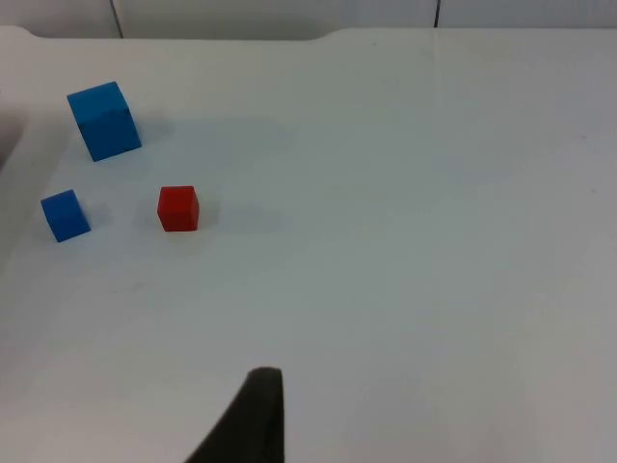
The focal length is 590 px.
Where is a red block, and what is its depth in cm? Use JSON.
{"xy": [177, 208], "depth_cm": 50.7}
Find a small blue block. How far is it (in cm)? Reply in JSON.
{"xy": [65, 214], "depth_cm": 50.6}
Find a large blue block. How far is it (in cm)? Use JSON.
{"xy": [103, 120], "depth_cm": 56.1}
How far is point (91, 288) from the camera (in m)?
0.49
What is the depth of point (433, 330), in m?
0.45
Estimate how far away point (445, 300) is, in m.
0.46
